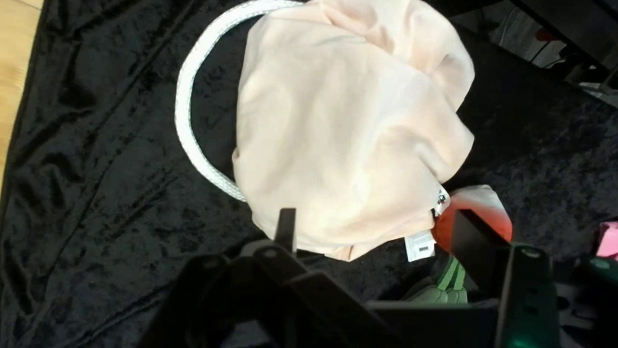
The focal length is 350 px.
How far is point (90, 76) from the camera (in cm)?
32.5
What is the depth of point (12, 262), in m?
0.367
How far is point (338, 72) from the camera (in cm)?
28.0
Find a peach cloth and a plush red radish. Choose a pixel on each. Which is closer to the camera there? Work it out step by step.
Peach cloth: at (338, 125), depth ≈ 28.3 cm
Plush red radish: at (492, 216), depth ≈ 34.1 cm
Comparison: 28.3 < 34.1
Closer: peach cloth
